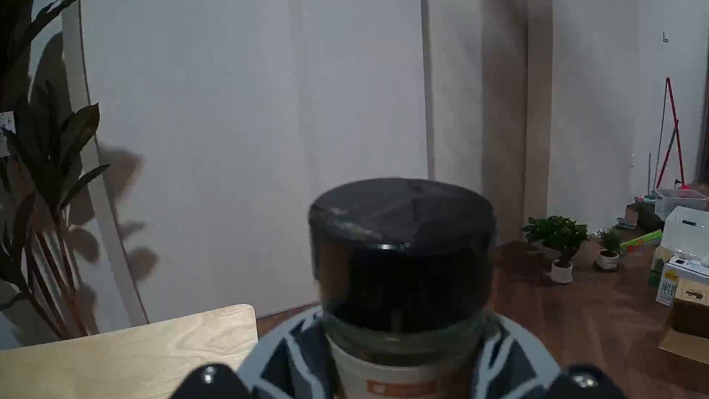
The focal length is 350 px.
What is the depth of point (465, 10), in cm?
171.7
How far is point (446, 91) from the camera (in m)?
1.784
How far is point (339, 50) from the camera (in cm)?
130.9
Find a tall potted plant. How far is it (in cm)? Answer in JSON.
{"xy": [559, 233], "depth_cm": 175.3}
